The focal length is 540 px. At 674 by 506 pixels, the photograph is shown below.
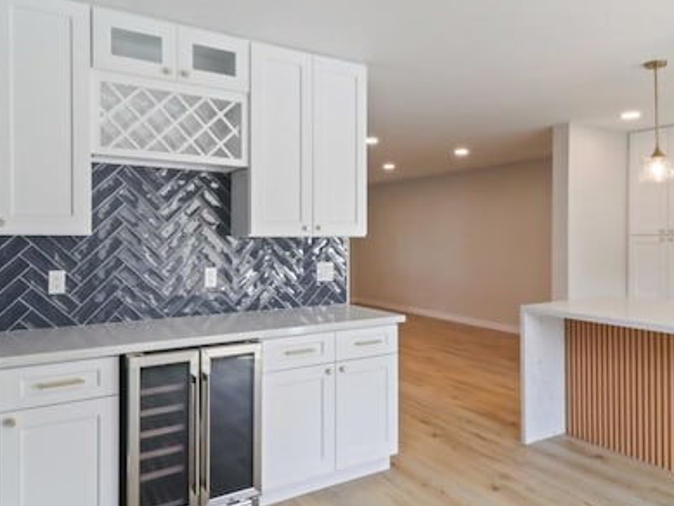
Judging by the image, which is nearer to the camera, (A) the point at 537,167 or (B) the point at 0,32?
(B) the point at 0,32

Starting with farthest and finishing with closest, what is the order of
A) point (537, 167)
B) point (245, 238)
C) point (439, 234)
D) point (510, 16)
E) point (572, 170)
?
1. point (439, 234)
2. point (537, 167)
3. point (572, 170)
4. point (245, 238)
5. point (510, 16)

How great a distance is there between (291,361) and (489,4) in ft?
6.27

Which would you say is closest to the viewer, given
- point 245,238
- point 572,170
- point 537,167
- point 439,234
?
point 245,238

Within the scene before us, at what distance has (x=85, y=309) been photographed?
2.72 m

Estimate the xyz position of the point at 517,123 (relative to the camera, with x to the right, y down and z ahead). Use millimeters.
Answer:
(1636, -1170, 4819)

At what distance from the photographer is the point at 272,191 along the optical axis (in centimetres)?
294

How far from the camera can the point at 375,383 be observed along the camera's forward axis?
2.99 metres

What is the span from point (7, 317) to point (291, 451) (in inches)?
57.3

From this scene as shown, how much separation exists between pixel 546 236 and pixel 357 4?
16.7 ft

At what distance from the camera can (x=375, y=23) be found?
264 cm

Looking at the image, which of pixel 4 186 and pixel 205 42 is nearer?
pixel 4 186

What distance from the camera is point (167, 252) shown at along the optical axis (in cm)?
292

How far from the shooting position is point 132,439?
2280mm

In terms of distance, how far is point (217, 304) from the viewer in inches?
121

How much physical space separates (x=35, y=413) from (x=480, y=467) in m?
2.29

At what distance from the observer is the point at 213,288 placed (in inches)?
120

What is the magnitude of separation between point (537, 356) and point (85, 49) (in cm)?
309

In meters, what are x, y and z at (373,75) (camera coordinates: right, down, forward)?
(0.24, -1.14, 3.46)

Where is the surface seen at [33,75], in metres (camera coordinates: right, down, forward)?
(-1.28, -0.76, 2.36)

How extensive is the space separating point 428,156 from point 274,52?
13.4 feet

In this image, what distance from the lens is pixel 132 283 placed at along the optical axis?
9.28 feet

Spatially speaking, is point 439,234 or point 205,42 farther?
point 439,234
